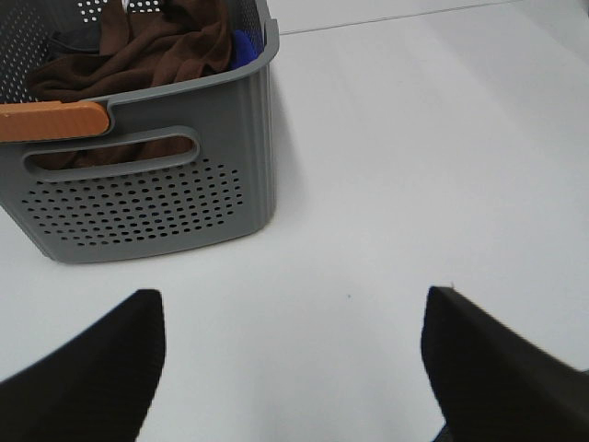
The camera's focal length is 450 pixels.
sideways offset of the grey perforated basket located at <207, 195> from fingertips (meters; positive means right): -0.068
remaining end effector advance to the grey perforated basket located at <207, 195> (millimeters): 259
